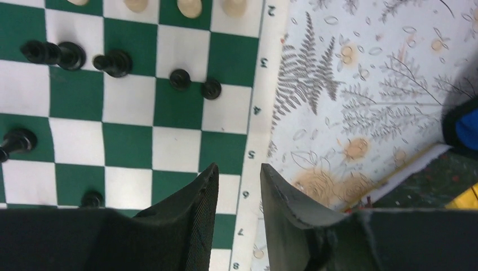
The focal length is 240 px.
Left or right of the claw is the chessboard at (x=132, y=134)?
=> Left
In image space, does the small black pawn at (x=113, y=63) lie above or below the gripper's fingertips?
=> Above
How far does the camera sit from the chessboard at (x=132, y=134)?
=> About 18.9 centimeters
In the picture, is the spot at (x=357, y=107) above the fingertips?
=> Yes
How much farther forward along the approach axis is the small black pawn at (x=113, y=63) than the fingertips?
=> About 5.8 centimeters
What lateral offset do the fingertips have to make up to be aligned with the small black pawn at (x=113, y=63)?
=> 8.3 centimeters to the left
